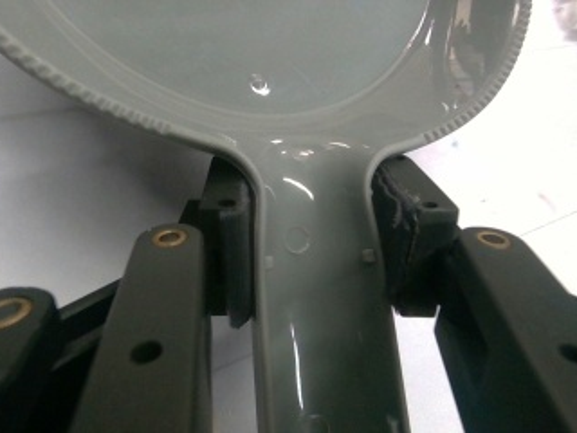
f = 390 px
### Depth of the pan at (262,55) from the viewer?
About 12.4 centimeters.

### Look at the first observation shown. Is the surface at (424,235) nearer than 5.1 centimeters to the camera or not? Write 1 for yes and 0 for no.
0

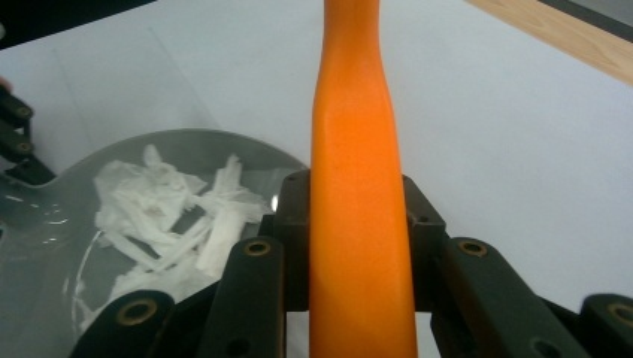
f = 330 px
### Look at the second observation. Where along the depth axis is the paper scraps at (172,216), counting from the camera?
About 22.0 centimeters.

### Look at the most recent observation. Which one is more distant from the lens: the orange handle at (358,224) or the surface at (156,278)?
The surface at (156,278).

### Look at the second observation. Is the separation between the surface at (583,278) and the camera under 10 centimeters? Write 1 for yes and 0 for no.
0

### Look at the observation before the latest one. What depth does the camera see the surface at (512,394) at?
About 5.6 centimeters.

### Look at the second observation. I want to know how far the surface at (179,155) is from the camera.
About 23.7 centimeters.

